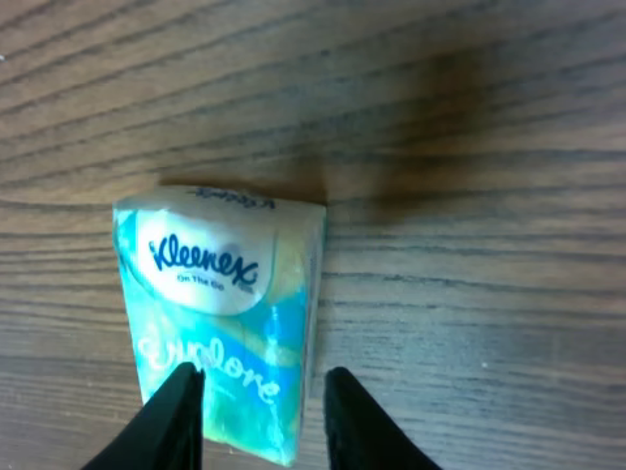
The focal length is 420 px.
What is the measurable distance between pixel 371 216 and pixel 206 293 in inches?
1.89

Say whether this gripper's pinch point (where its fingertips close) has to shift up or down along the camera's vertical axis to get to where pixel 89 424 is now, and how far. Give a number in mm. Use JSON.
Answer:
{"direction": "down", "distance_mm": 51}

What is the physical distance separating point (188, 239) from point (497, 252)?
79mm

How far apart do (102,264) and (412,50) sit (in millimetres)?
118

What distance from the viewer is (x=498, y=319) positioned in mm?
122

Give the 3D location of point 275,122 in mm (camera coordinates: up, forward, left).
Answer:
(30, 110, 10)

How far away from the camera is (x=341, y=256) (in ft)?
0.404

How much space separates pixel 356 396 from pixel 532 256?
0.210ft

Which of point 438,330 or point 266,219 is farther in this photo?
point 438,330

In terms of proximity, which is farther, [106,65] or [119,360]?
[119,360]

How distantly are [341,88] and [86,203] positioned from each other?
0.293 feet

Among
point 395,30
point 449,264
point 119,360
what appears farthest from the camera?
point 119,360

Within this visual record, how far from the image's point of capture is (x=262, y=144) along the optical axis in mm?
114

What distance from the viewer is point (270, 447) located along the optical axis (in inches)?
4.51

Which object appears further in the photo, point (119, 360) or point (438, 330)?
point (119, 360)

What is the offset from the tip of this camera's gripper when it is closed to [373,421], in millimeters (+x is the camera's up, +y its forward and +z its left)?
(5, -26, -18)

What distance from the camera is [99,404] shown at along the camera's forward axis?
174 millimetres

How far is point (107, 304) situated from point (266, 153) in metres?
0.086

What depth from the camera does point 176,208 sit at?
103 mm

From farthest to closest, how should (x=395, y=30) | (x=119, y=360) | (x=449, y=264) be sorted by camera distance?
(x=119, y=360), (x=449, y=264), (x=395, y=30)

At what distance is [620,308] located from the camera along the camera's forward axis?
11.4 cm

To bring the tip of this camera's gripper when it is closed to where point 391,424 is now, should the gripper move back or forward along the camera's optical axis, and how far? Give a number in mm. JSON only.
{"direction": "back", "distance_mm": 26}

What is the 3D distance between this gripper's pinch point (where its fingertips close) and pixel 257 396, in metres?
0.018

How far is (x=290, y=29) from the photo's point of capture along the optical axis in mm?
101

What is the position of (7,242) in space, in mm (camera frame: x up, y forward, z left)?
(-3, 146, 113)

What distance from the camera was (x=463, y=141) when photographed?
0.104 metres

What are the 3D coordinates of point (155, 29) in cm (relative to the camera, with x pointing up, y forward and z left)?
(5.4, 10.6, 4.1)
